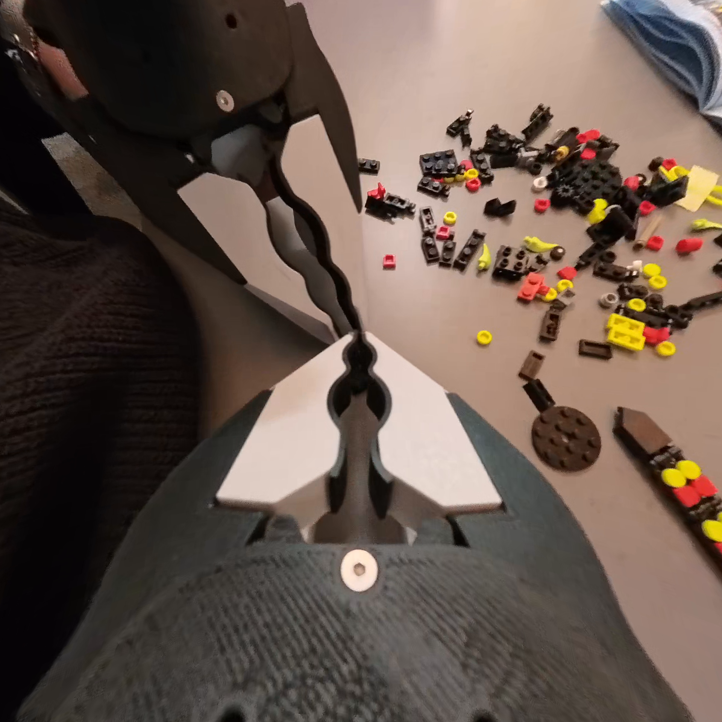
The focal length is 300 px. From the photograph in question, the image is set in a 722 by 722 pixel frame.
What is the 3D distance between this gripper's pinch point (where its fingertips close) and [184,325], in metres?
0.097

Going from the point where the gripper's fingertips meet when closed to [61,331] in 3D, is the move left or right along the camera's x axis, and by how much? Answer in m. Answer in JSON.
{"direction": "left", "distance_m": 0.123}

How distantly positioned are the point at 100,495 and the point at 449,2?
1.420ft

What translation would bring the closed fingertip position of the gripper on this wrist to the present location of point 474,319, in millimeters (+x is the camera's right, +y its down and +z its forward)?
(67, -10, 26)

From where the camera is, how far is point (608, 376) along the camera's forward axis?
0.164 m

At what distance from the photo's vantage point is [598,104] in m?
0.219

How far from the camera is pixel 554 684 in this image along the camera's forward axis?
0.039 m

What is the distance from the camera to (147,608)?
1.79 inches

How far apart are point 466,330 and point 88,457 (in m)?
0.188

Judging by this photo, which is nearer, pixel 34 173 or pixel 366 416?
pixel 366 416

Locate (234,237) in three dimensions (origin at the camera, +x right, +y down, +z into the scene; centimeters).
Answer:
(-5.2, -5.1, 12.5)

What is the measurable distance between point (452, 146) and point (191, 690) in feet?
0.919

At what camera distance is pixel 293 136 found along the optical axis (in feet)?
0.399

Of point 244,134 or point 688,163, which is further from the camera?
point 688,163

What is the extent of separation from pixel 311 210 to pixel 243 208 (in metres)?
0.028

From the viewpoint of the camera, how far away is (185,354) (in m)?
0.159

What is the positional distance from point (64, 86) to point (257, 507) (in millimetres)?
205

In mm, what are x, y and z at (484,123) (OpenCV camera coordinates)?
(90, -174, 222)

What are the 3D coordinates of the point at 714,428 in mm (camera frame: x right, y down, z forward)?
(177, 34, 152)

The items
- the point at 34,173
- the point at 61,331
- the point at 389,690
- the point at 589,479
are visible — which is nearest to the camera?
the point at 389,690

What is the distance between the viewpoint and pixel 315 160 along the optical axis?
0.419 feet

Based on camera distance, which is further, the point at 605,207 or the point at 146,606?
the point at 605,207

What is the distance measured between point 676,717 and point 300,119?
17.8 cm

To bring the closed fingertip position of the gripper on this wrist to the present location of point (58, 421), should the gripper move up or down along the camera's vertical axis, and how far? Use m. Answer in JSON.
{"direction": "down", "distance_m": 0.037}

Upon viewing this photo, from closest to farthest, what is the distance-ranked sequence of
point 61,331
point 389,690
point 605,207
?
point 389,690
point 61,331
point 605,207

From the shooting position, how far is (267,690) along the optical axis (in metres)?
0.038

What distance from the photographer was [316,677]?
4.0 centimetres
